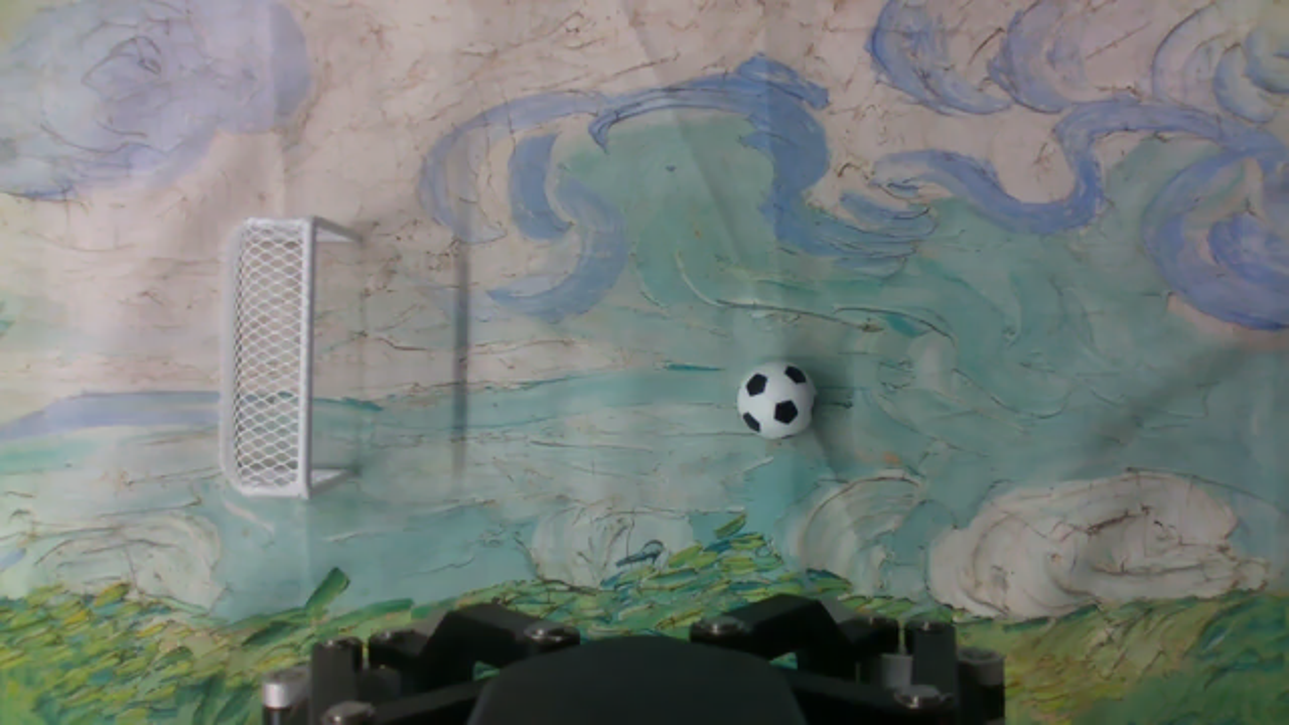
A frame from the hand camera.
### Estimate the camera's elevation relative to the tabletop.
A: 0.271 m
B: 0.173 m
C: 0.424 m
C

